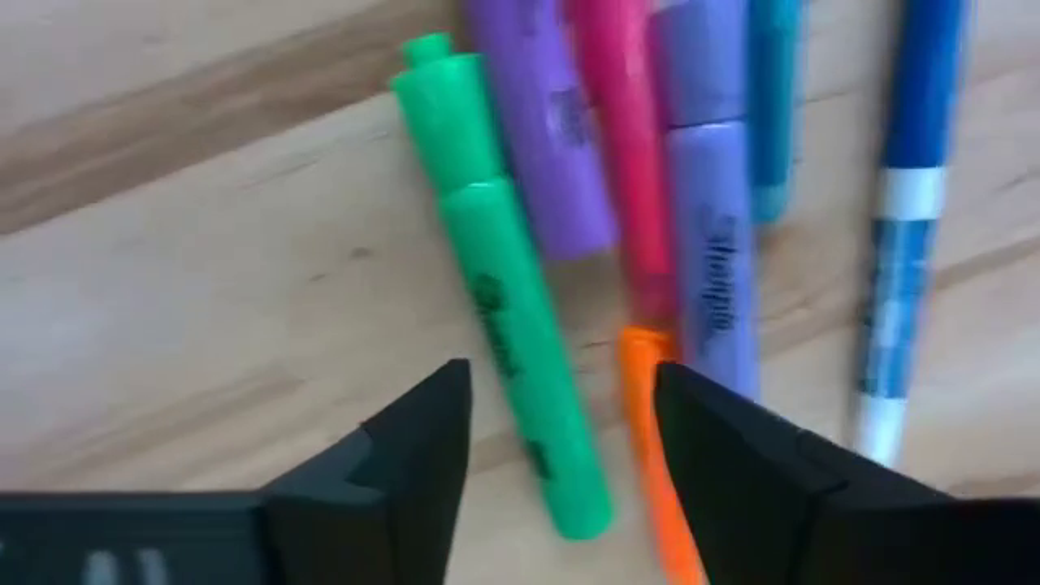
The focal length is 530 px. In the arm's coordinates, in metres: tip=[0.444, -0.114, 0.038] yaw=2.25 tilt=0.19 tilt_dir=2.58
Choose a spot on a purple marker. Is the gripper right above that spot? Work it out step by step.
Purple marker: pixel (564, 238)
Going straight down, the gripper lands at: (558, 365)
Offset right in the image ≈ 0.001 m
Offset up in the image ≈ 0.030 m
Image right, in the arm's axes = (cos(yaw), sin(yaw)) = (cos(2.25), sin(2.25)) = (-0.628, 0.778)
Image up, in the arm's axes = (-sin(yaw), cos(yaw)) = (-0.778, -0.628)
Move = offset right × image right + offset up × image up = 0.001 × (-0.628, 0.778) + 0.030 × (-0.778, -0.628) = (-0.024, -0.018) m
Target = tip + move = (0.444, -0.114) + (-0.024, -0.018) = (0.420, -0.132) m
Length of the move = √((-0.024)² + (-0.018)²) = 0.030 m
Lined up (within 0.02 m)? 0.030 ≥ 0.02, so no
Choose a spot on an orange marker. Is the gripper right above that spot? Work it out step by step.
Orange marker: pixel (647, 346)
Going straight down, the gripper lands at: (558, 365)
Offset right in the image ≈ 0.026 m
Offset up in the image ≈ 0.000 m
Image right, in the arm's axes = (cos(yaw), sin(yaw)) = (cos(2.25), sin(2.25)) = (-0.628, 0.778)
Image up, in the arm's axes = (-sin(yaw), cos(yaw)) = (-0.778, -0.628)
Move = offset right × image right + offset up × image up = 0.026 × (-0.628, 0.778) + 0.000 × (-0.778, -0.628) = (-0.016, 0.020) m
Target = tip + move = (0.444, -0.114) + (-0.016, 0.020) = (0.428, -0.094) m
Length of the move = √((-0.016)² + 0.020²) = 0.026 m
Lined up (within 0.02 m)? 0.026 ≥ 0.02, so no
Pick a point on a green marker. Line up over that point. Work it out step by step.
Green marker: pixel (439, 88)
Going straight down, the gripper lands at: (558, 365)
Offset right in the image ≈ -0.024 m
Offset up in the image ≈ 0.061 m
Image right, in the arm's axes = (cos(yaw), sin(yaw)) = (cos(2.25), sin(2.25)) = (-0.628, 0.778)
Image up, in the arm's axes = (-sin(yaw), cos(yaw)) = (-0.778, -0.628)
Move = offset right × image right + offset up × image up = -0.024 × (-0.628, 0.778) + 0.061 × (-0.778, -0.628) = (-0.032, -0.057) m
Target = tip + move = (0.444, -0.114) + (-0.032, -0.057) = (0.412, -0.171) m
Length of the move = √((-0.032)² + (-0.057)²) = 0.065 m
Lined up to begin with (within 0.02 m)? 0.065 ≥ 0.02, so no
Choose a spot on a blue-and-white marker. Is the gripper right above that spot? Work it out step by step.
Blue-and-white marker: pixel (930, 99)
Going straight down, the gripper lands at: (558, 365)
Offset right in the image ≈ 0.086 m
Offset up in the image ≈ 0.059 m
Image right, in the arm's axes = (cos(yaw), sin(yaw)) = (cos(2.25), sin(2.25)) = (-0.628, 0.778)
Image up, in the arm's axes = (-sin(yaw), cos(yaw)) = (-0.778, -0.628)
Move = offset right × image right + offset up × image up = 0.086 × (-0.628, 0.778) + 0.059 × (-0.778, -0.628) = (-0.100, 0.030) m
Target = tip + move = (0.444, -0.114) + (-0.100, 0.030) = (0.344, -0.084) m
Length of the move = √((-0.100)² + 0.030²) = 0.104 m
Lined up (within 0.02 m)? 0.104 ≥ 0.02, so no
